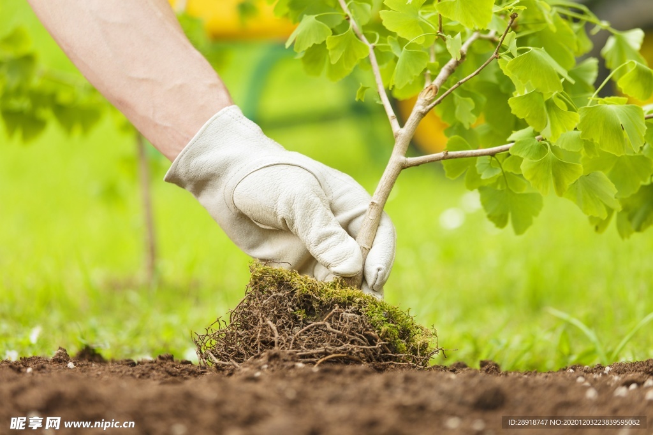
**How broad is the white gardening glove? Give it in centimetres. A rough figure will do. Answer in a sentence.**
The white gardening glove is approximately 10 centimeters in width.

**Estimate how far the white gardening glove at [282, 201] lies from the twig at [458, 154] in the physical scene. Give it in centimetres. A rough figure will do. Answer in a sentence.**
Going straight from the twig at [458, 154] to the white gardening glove at [282, 201] covers 16 centimeters.

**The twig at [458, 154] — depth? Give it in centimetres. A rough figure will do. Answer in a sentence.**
From the lens, the twig at [458, 154] is about 81 centimeters away.

